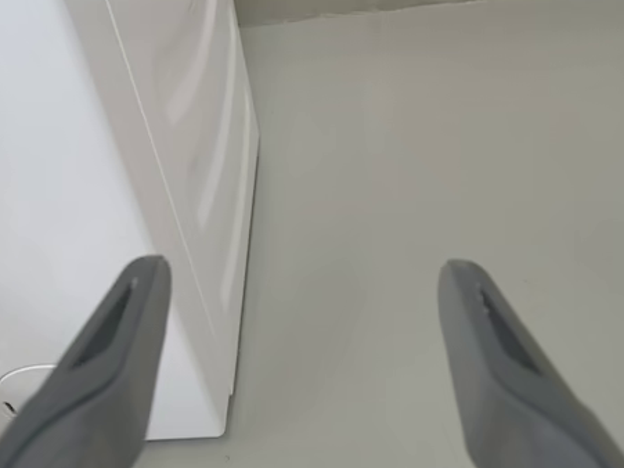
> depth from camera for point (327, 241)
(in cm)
67.5 cm
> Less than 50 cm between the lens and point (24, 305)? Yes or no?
Yes
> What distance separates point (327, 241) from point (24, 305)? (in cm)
33.0 cm
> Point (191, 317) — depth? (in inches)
17.4 in
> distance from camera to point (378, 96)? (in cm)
86.7 cm
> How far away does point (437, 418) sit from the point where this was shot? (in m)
0.519 m
